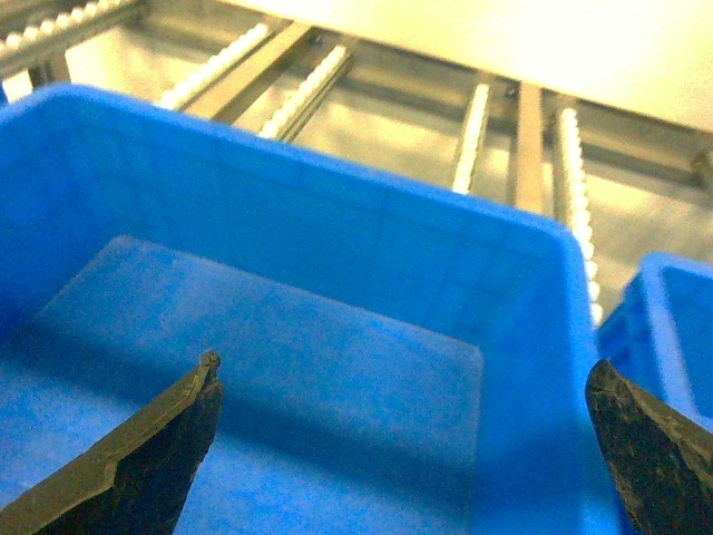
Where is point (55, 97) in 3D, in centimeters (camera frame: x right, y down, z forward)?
(-23.4, -14.0, 33.8)

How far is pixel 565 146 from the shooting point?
741 millimetres

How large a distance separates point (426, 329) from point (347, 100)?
0.626 metres

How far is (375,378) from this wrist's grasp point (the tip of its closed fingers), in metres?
0.304

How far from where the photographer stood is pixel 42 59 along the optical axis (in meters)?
0.755

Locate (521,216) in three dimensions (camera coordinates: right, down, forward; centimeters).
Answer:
(11.3, -4.6, 32.1)

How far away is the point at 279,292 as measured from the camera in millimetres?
438

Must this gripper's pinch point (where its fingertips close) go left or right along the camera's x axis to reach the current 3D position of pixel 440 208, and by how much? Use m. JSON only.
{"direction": "right", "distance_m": 0.046}

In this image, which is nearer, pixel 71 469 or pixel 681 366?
pixel 71 469

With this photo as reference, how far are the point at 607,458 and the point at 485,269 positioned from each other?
26.8 centimetres

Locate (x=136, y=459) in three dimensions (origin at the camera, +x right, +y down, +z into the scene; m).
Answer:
(-0.035, 0.028, 0.070)

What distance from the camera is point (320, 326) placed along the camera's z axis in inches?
16.62

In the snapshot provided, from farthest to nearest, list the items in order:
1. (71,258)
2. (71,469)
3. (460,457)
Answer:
(71,258) → (460,457) → (71,469)

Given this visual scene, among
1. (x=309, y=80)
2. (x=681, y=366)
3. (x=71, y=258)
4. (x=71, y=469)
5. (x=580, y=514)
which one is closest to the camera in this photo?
(x=71, y=469)

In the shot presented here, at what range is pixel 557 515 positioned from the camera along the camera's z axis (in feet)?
0.716

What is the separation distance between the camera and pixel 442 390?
0.399 metres

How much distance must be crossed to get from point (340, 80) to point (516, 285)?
65.2cm

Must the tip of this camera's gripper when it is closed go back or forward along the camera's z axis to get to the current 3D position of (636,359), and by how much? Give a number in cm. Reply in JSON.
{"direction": "forward", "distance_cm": 18.9}

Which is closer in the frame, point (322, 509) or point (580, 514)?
point (580, 514)

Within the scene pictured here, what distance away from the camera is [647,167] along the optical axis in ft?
2.685

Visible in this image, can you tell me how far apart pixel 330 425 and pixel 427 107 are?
26.98 inches

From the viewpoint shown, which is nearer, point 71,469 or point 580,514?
point 71,469

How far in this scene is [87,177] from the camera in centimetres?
39.3

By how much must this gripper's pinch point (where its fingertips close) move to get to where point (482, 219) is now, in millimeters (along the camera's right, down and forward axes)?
(76, -68, 220)

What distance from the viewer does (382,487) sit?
34.5cm

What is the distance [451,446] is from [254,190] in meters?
0.265

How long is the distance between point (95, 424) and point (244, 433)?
0.113 meters
